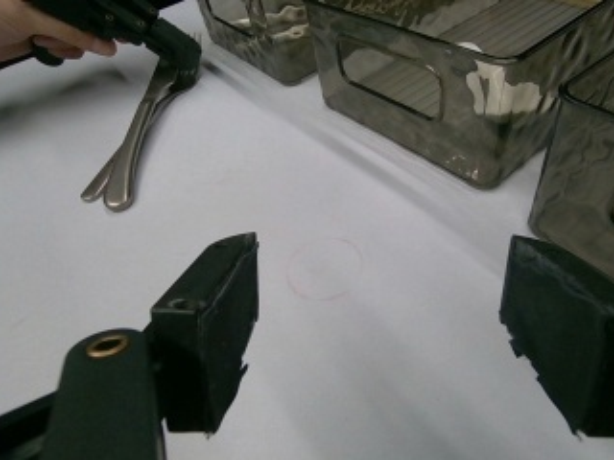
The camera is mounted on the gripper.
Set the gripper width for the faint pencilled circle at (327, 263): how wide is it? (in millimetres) Approximately 38 millimetres.
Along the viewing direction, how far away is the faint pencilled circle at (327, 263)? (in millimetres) Approximately 215 millimetres.
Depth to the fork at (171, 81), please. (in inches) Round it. Approximately 14 inches.
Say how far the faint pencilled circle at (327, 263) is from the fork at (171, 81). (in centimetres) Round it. Approximately 24 centimetres.
